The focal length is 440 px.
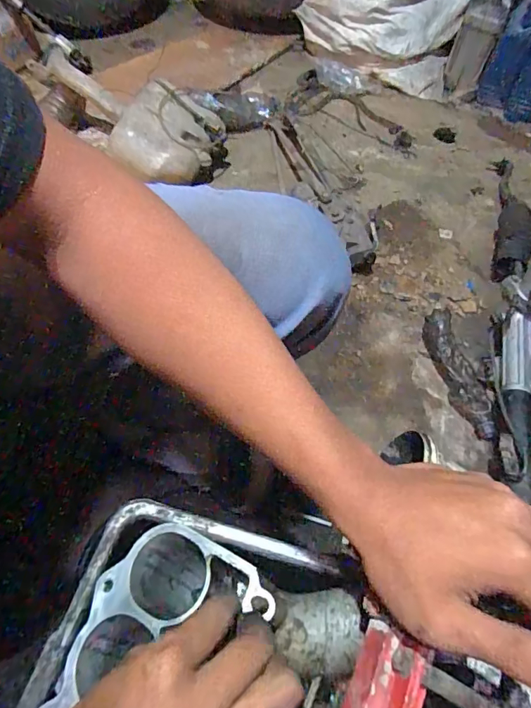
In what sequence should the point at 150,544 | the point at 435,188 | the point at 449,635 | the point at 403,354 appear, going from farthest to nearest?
the point at 435,188 > the point at 403,354 > the point at 150,544 > the point at 449,635

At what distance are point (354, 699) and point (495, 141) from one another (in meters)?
1.368

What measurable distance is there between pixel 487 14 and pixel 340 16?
46.2cm

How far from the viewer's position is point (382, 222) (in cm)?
97.2

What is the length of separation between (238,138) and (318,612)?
1.105 m

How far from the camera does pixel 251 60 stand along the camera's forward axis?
4.306ft

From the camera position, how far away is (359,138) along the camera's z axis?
3.764 ft

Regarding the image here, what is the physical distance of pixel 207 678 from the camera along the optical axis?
0.237 metres

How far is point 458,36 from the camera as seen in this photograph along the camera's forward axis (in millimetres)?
1188

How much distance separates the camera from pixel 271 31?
4.411 ft

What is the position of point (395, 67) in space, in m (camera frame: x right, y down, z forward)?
(0.394, -0.869, 1.200)

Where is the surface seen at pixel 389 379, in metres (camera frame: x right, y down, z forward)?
(0.224, 0.037, 0.786)

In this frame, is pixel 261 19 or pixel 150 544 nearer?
pixel 150 544

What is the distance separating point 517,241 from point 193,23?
1.180 m

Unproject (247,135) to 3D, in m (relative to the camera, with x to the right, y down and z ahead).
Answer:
(-0.046, -0.599, 1.117)

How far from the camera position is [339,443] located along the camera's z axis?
0.277 m

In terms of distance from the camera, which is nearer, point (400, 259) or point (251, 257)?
point (251, 257)

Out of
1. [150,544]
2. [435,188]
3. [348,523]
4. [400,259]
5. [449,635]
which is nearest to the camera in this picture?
[449,635]

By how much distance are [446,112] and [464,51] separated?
0.576 feet

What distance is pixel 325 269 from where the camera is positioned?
29.6 centimetres

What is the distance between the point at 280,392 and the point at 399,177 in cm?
100.9

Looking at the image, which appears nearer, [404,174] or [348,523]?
[348,523]

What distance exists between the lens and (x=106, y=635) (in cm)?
33.2
